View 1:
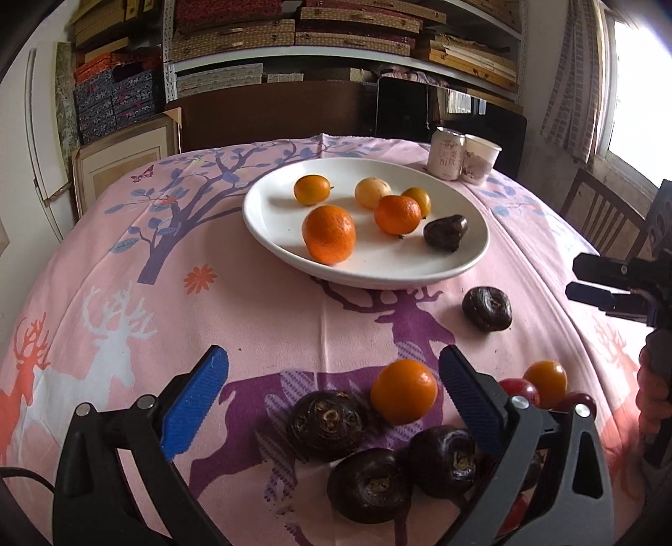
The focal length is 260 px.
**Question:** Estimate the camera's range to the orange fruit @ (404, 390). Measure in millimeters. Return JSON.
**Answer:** {"value_mm": 117}

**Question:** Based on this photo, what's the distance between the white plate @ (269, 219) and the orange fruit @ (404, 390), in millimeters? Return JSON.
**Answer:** {"value_mm": 203}

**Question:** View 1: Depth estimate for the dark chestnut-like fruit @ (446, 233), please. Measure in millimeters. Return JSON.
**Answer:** {"value_mm": 216}

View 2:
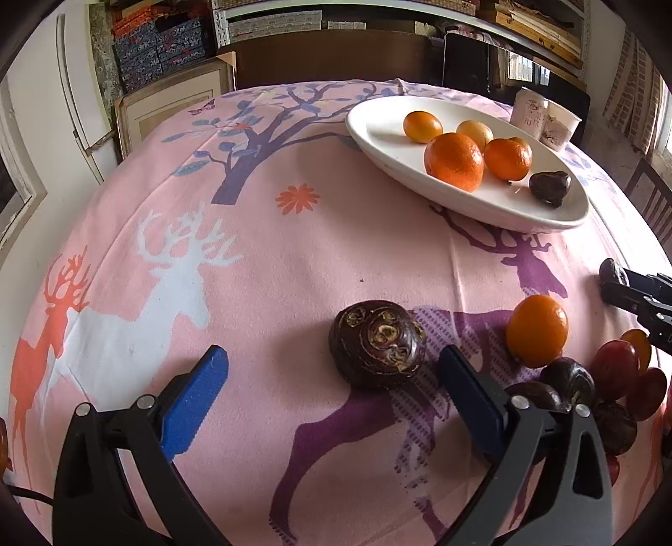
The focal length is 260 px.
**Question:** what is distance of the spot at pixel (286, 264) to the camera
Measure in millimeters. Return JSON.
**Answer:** {"value_mm": 148}

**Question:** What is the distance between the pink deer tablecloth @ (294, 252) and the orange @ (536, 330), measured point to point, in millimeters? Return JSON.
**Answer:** {"value_mm": 139}

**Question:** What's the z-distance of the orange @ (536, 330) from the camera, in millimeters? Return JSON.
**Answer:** {"value_mm": 91}

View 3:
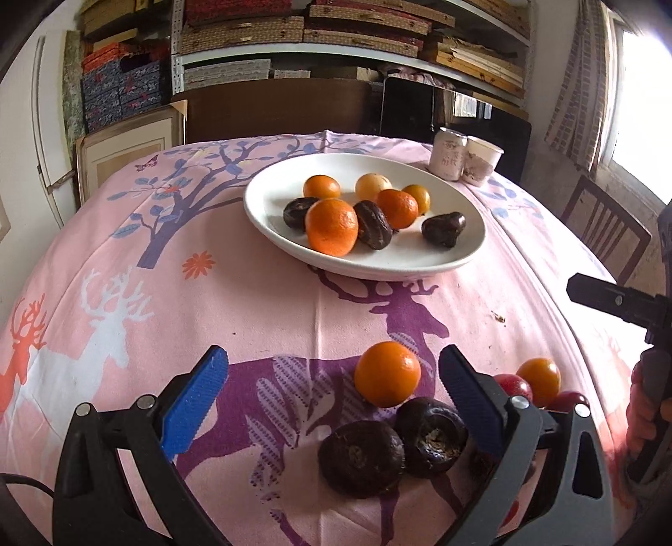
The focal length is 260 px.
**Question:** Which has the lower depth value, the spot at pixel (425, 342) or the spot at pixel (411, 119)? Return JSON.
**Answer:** {"value": "spot at pixel (425, 342)"}

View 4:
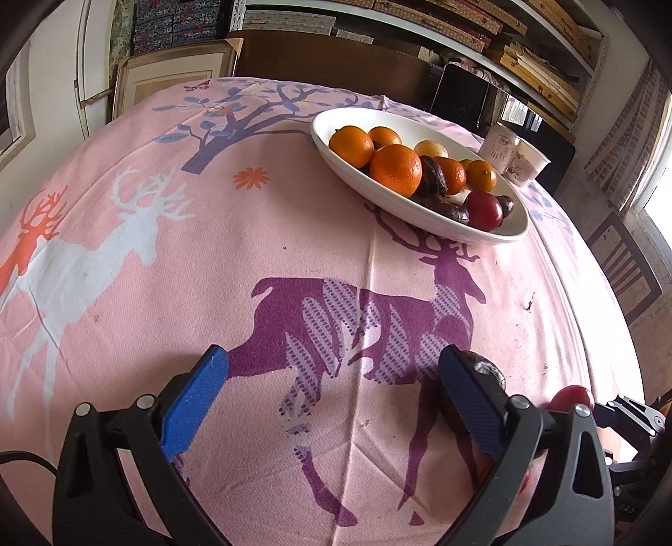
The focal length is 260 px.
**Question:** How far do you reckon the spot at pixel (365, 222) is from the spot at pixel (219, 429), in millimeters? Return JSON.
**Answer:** {"value_mm": 166}

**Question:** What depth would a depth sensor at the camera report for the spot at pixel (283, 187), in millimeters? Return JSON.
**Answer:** {"value_mm": 198}

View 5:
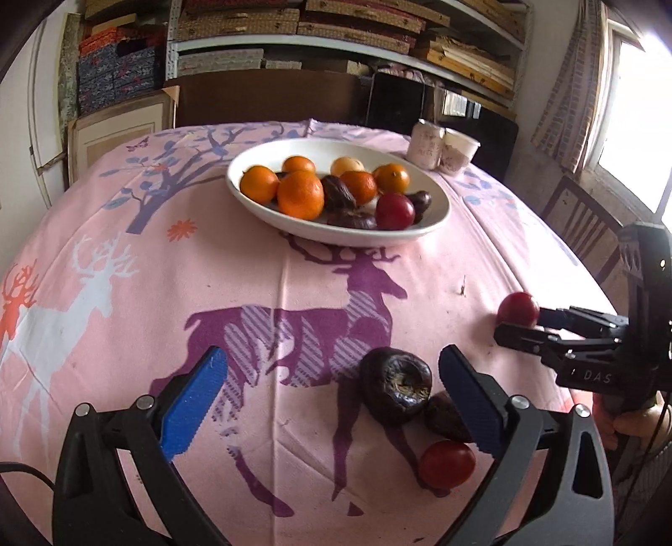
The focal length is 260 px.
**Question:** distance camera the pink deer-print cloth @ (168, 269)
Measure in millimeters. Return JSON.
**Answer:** {"value_mm": 181}

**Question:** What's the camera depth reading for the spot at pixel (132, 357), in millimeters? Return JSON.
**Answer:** {"value_mm": 125}

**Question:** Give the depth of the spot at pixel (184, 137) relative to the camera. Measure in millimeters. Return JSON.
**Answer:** {"value_mm": 406}

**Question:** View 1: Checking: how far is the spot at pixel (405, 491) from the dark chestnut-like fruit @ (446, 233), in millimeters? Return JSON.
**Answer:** {"value_mm": 202}

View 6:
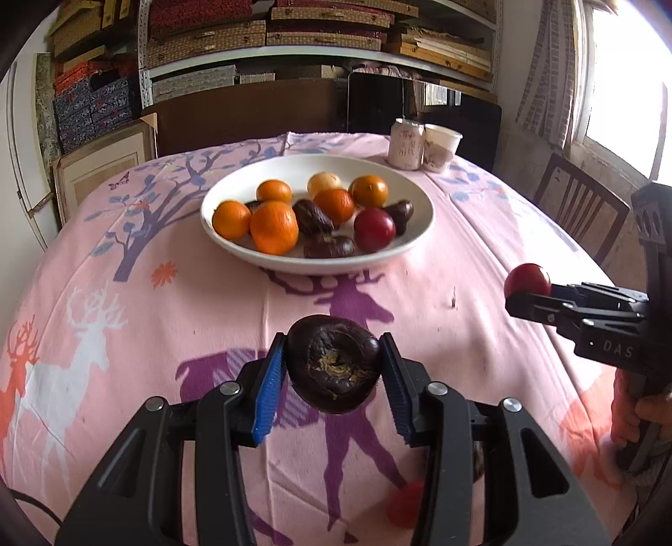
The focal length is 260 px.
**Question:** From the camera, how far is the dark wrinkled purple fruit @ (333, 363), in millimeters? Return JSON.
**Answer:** {"value_mm": 100}

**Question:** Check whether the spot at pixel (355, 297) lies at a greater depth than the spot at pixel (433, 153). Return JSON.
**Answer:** {"value": false}

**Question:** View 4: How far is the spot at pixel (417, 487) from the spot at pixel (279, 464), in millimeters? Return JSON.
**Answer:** {"value_mm": 68}

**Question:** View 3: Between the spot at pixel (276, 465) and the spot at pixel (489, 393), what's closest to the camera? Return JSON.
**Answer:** {"value": "spot at pixel (489, 393)"}

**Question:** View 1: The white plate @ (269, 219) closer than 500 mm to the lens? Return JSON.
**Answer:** {"value": true}

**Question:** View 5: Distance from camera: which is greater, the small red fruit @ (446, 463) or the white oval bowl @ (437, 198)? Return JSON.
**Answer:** {"value": "white oval bowl"}

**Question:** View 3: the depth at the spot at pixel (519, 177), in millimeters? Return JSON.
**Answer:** {"value_mm": 1171}

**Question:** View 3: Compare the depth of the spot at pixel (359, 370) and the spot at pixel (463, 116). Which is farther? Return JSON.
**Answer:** {"value": "spot at pixel (463, 116)"}

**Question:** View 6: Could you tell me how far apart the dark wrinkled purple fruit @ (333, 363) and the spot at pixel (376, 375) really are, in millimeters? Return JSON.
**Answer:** {"value_mm": 19}

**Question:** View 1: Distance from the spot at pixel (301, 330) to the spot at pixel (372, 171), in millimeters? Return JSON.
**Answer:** {"value_mm": 263}

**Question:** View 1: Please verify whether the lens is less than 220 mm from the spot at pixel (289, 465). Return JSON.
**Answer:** {"value": true}

